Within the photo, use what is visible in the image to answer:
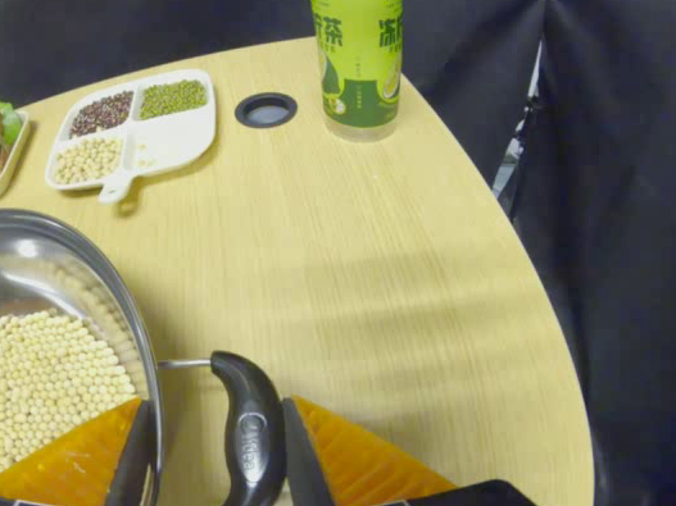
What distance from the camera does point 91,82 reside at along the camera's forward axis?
1.628 ft

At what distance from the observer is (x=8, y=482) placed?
64 mm

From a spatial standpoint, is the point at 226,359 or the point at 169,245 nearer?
the point at 226,359

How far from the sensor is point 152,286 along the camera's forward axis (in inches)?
9.47

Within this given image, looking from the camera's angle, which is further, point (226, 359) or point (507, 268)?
point (507, 268)

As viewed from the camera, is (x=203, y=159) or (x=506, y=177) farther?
(x=506, y=177)

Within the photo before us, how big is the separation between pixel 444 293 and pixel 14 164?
410 mm

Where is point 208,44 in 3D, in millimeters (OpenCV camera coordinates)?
(-170, -355, 521)

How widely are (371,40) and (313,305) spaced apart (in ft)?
0.626

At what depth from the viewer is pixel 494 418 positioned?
0.628ft

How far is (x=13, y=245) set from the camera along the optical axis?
18.5 centimetres

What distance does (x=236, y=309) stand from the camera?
0.760ft

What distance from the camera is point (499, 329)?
220 millimetres

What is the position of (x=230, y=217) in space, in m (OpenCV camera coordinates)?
(-0.072, -0.028, 0.273)

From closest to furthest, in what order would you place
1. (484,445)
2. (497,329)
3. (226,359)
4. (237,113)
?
(226,359) < (484,445) < (497,329) < (237,113)

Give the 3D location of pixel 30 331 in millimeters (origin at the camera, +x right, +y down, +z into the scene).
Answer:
(-188, 59, 202)

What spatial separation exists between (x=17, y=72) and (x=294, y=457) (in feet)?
2.196

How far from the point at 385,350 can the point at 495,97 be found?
67.8 cm

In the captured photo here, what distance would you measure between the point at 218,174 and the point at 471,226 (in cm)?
18.7

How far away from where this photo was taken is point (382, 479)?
0.311 ft

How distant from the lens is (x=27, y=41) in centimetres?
39.2

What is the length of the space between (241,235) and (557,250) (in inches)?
29.76

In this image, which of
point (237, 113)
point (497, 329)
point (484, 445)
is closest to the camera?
point (484, 445)
